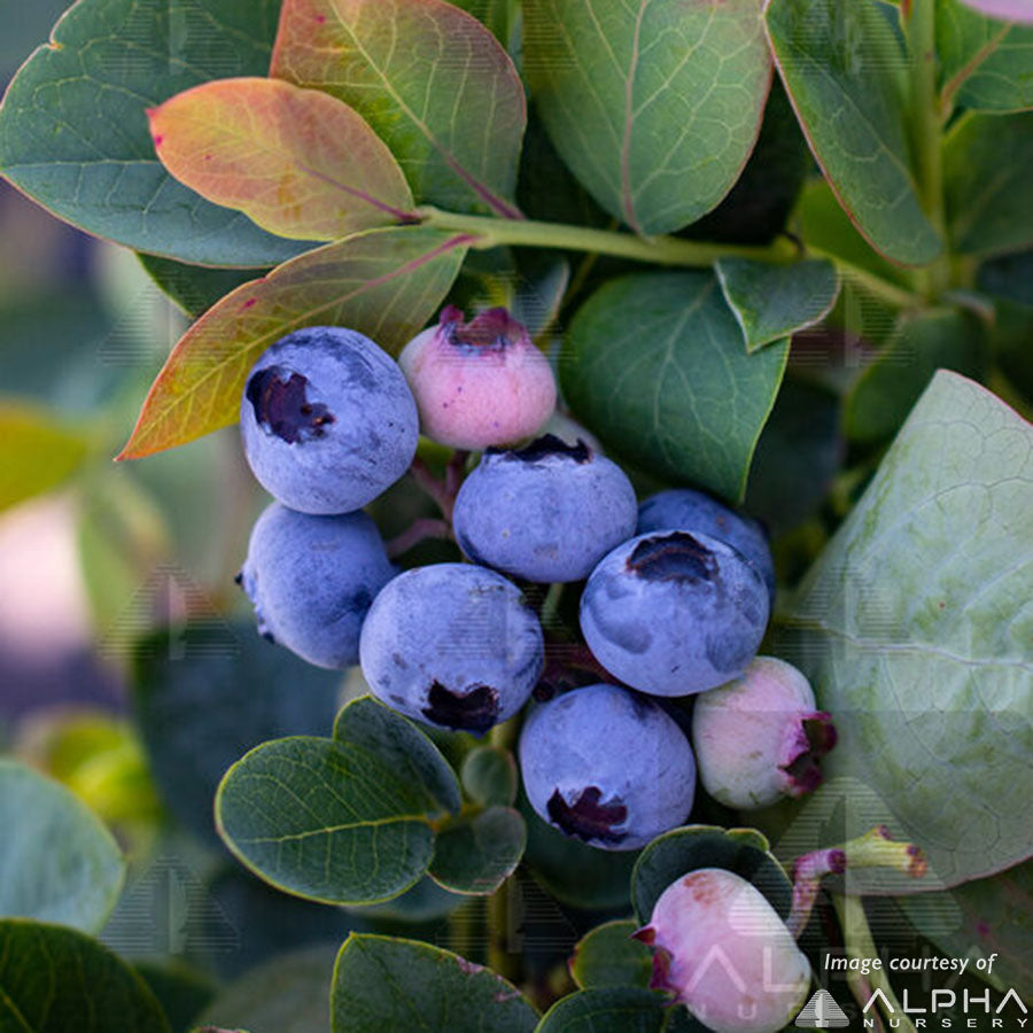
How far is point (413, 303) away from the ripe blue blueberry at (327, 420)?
~1.8cm
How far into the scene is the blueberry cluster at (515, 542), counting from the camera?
Roughly 15.3cm.
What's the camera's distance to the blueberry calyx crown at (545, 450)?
Its depth is about 15.7cm.
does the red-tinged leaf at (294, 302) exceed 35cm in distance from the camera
no
